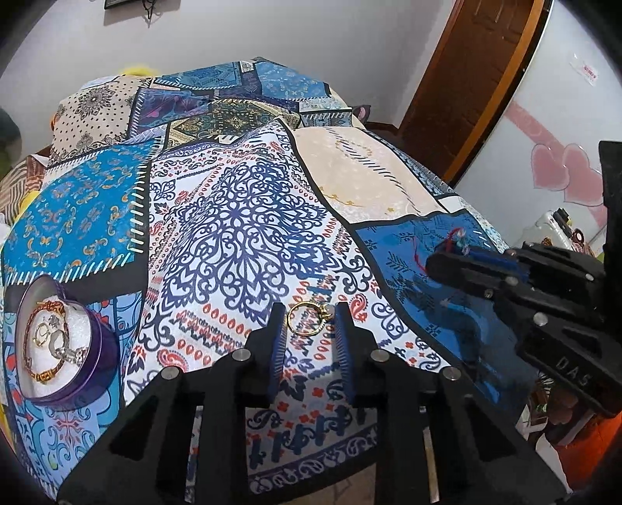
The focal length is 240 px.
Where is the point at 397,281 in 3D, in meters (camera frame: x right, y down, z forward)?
(0.058, 0.021, 0.153)

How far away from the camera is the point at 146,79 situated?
14.79 inches

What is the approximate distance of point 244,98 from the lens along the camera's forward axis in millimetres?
391

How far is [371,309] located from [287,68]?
753mm

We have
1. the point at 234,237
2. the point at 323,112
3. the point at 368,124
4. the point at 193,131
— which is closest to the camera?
the point at 234,237

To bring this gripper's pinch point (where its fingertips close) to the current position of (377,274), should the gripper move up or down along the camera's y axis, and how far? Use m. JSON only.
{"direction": "up", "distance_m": 0.019}

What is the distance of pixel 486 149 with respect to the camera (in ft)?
2.770

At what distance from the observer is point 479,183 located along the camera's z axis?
36.68 inches

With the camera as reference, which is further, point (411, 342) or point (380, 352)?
point (411, 342)

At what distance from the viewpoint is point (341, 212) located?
19.0 cm

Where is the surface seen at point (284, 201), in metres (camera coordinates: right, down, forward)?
(-0.020, -0.037, 0.175)

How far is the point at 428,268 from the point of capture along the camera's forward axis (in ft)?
0.393

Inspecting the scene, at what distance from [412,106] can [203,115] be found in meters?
2.025

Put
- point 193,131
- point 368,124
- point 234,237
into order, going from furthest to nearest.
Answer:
point 368,124 > point 193,131 > point 234,237

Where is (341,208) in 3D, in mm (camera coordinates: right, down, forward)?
(25, -35, 196)

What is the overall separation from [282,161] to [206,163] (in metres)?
0.090

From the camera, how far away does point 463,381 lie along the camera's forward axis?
5.7 cm

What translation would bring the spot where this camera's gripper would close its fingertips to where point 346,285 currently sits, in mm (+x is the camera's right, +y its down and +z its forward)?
(21, -14, 13)

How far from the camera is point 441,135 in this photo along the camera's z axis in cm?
150.6

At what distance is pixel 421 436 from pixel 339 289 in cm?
10.3

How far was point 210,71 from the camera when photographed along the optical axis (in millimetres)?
534

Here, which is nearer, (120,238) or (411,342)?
(411,342)

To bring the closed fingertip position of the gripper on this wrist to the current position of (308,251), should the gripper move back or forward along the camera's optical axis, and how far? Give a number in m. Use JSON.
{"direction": "forward", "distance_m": 0.022}

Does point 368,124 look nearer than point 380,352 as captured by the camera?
No

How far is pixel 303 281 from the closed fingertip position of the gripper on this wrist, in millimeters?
19

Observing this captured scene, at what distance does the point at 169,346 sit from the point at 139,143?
351mm

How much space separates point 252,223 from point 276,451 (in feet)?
0.425
